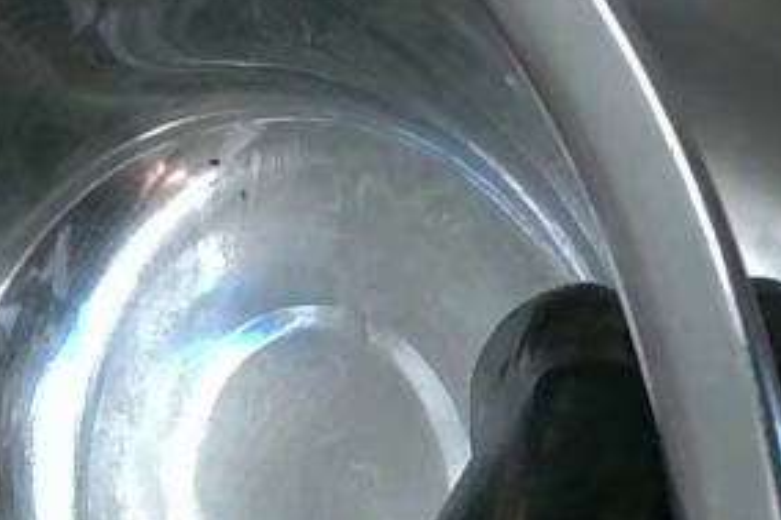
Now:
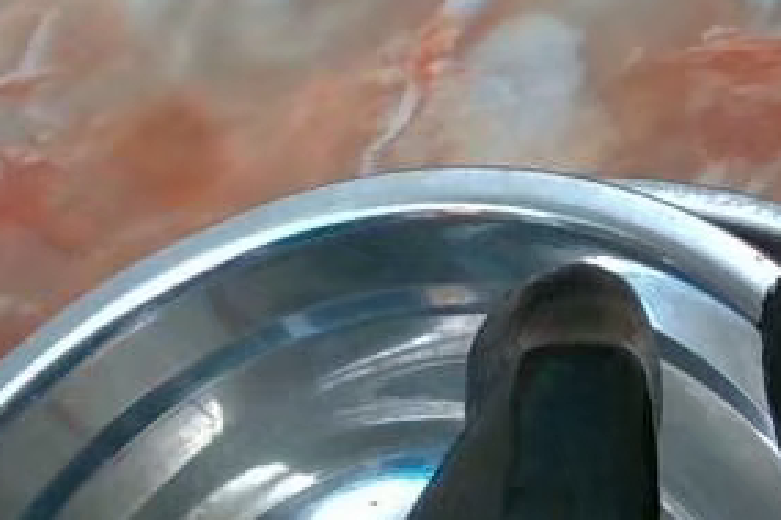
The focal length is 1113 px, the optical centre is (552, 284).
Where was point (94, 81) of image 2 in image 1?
out of view
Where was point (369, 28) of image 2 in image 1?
out of view
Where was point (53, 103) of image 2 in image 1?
out of view
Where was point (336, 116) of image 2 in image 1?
out of view
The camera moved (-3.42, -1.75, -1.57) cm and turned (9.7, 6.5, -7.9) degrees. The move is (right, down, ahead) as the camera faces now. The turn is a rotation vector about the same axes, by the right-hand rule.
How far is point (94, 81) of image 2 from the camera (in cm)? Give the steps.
Match in image 1: out of view, so can't triangulate
Depth ≈ 29.9 cm
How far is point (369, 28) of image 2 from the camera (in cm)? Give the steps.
Match in image 1: out of view, so can't triangulate
Depth ≈ 28.1 cm
